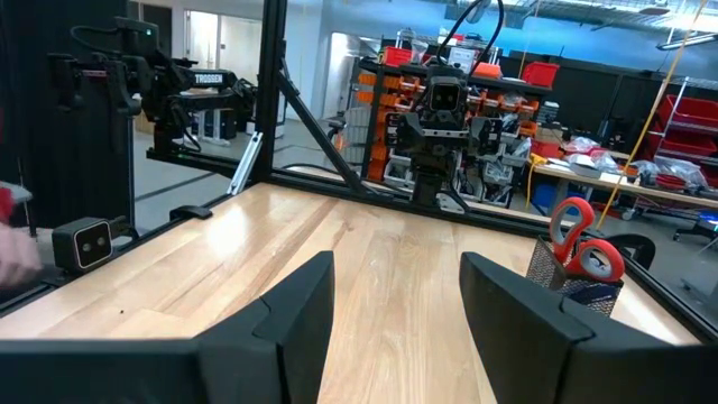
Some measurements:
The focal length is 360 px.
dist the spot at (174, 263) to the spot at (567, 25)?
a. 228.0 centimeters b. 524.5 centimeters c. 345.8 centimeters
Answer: b.
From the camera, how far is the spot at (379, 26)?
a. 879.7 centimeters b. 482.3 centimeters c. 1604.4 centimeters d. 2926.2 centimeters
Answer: b.
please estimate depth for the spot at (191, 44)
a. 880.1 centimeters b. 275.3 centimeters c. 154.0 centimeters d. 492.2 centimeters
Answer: d.
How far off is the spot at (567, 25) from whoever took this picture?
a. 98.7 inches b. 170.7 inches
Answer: b.
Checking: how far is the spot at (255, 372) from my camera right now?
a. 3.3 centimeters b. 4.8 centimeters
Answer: b.
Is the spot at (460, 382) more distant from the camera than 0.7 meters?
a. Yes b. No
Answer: b.
